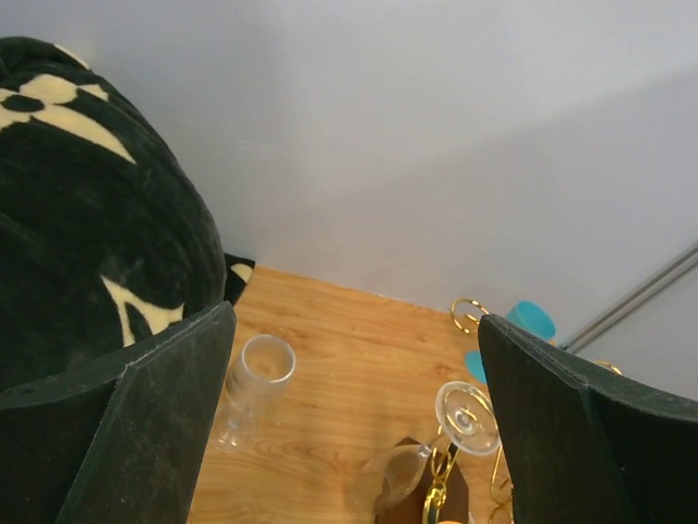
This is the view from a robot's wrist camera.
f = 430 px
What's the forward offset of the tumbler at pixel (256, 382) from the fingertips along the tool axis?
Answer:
Roughly 4in ahead of the tips.
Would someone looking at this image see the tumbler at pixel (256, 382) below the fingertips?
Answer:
Yes.
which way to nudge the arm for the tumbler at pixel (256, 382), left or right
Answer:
Left, judging by the image.
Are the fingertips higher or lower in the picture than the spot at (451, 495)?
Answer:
The fingertips are higher in the picture.
